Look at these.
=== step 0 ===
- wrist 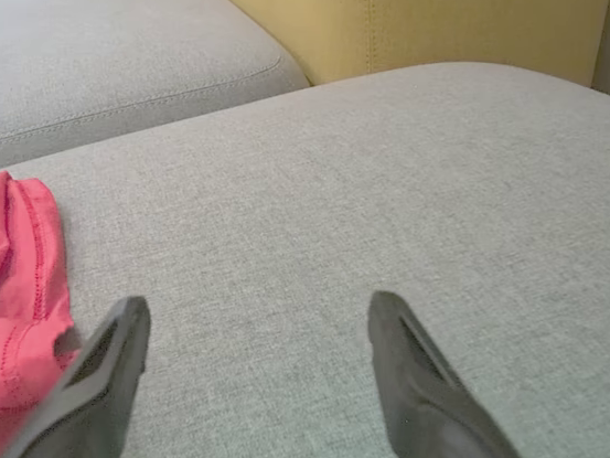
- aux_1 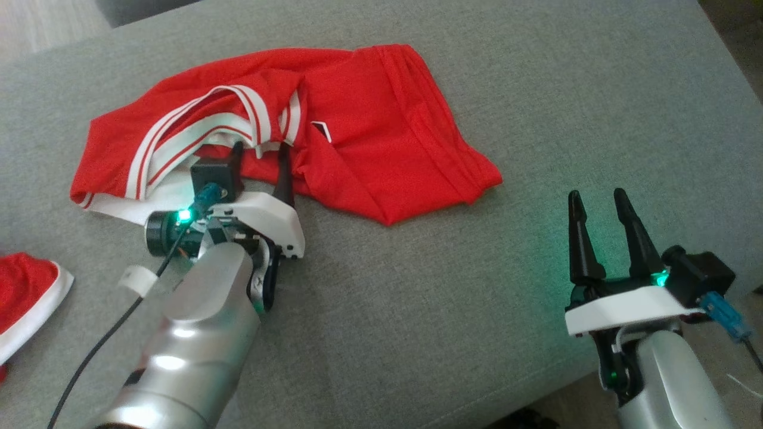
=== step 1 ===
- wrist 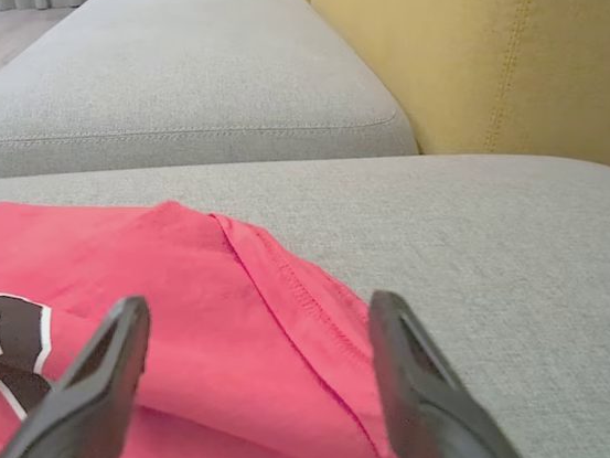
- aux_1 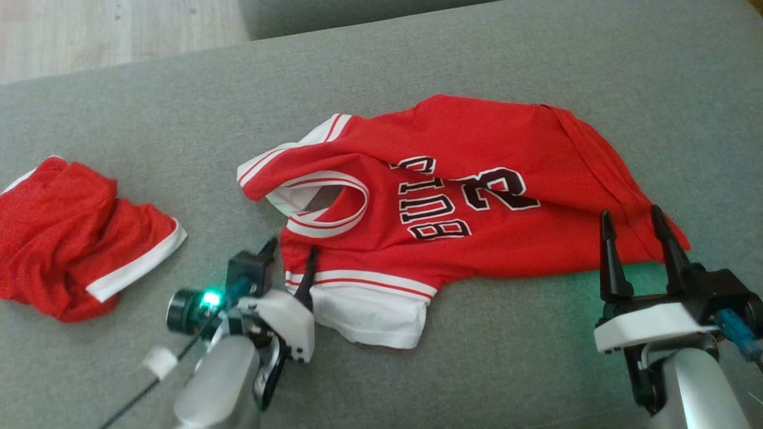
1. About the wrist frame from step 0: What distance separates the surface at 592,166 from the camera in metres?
0.299
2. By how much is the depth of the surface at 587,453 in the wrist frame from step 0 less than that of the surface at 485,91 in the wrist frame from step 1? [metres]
0.407
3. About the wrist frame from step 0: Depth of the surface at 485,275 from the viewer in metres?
0.225
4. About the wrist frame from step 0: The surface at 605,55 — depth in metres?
0.657
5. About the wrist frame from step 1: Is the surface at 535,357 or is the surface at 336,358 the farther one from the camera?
surface at 535,357
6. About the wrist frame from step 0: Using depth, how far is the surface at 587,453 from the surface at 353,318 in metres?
0.086
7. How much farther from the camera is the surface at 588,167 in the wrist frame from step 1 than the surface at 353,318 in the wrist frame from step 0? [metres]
0.250
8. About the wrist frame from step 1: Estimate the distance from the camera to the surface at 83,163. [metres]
0.558
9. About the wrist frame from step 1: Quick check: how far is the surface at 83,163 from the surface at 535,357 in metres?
0.478
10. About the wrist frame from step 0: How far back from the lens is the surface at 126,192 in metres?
0.309
